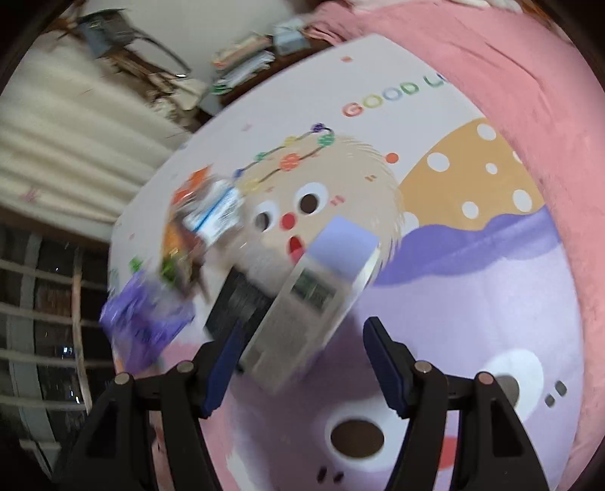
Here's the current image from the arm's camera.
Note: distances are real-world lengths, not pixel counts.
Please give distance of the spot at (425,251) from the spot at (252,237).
13.9 cm
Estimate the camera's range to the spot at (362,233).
12.3 cm
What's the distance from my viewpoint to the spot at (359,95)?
18.3 cm
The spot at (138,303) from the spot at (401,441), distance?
23.5 cm
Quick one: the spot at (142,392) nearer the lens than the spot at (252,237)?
Yes
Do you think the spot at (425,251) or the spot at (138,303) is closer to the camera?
The spot at (425,251)
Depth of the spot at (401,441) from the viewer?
11.2 cm
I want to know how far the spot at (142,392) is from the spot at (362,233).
12.9 cm
